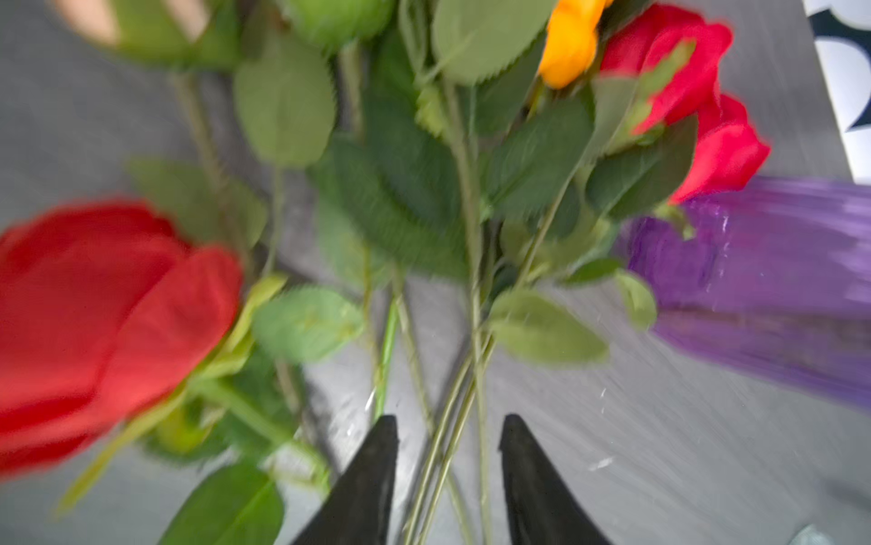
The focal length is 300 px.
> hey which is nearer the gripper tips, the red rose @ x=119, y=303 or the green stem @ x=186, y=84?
red rose
